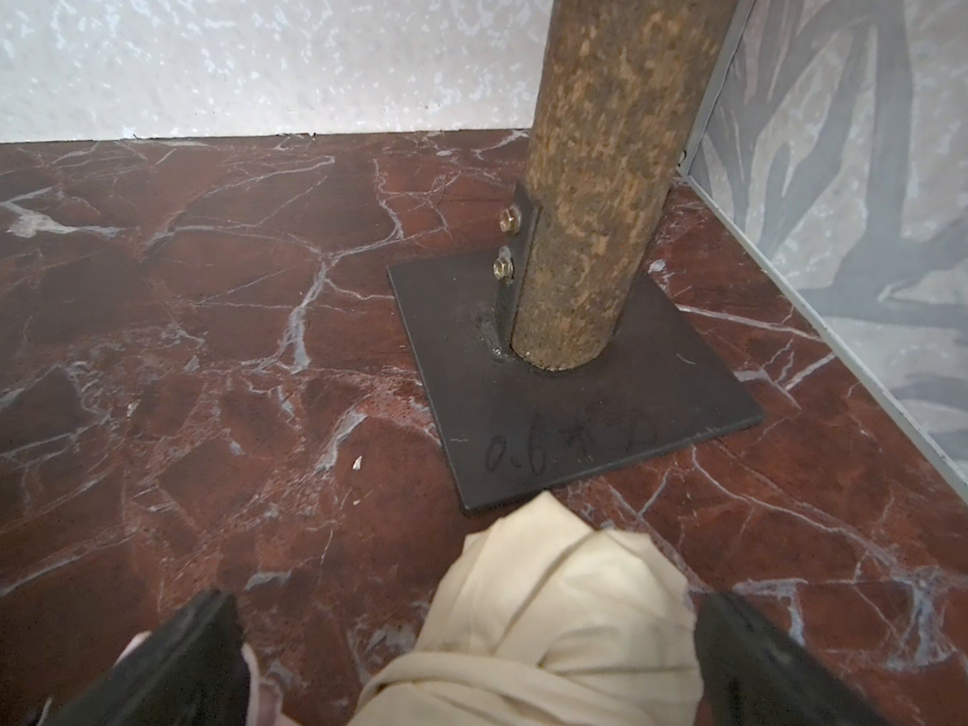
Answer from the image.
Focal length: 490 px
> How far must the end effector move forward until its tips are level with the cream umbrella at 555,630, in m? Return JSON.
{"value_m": 0.006}
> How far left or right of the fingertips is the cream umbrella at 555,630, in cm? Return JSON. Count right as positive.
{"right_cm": 1.9}
